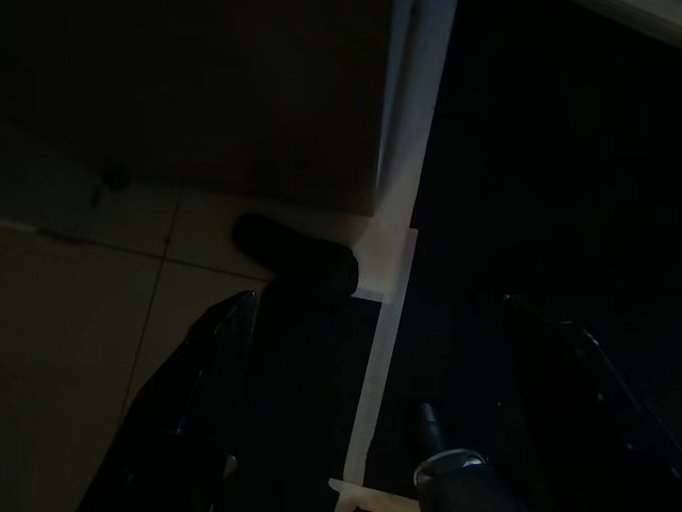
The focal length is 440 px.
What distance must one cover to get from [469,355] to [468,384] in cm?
3.9

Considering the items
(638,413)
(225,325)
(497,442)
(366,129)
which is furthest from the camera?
(497,442)

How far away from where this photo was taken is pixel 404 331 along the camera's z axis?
0.605 meters

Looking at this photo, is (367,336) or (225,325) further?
(367,336)

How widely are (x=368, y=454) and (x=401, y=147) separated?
0.436 m

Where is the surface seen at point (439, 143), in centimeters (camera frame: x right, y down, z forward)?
(13.9, -16.5, 64.6)

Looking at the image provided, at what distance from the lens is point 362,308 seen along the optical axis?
0.612m

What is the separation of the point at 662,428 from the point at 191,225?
2.104 feet

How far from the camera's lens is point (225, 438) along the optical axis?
87 millimetres

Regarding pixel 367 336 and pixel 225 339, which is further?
pixel 367 336

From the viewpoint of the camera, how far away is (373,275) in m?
0.618

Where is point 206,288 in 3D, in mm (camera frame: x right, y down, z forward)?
(-201, 48, 626)

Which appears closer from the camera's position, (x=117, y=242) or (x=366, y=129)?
(x=366, y=129)

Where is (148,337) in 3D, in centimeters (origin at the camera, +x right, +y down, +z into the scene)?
(-28.4, 11.9, 62.5)

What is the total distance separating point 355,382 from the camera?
0.598 m

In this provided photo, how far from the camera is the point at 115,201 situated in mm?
651

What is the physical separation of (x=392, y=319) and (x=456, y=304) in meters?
0.092

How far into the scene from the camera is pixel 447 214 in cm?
62.9

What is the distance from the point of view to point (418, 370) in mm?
597

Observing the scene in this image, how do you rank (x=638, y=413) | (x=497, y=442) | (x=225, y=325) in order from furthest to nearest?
(x=497, y=442), (x=225, y=325), (x=638, y=413)

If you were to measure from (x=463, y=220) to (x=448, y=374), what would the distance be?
21.8 centimetres

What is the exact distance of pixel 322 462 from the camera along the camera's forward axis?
58.6 cm

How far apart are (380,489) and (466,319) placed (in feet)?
0.834
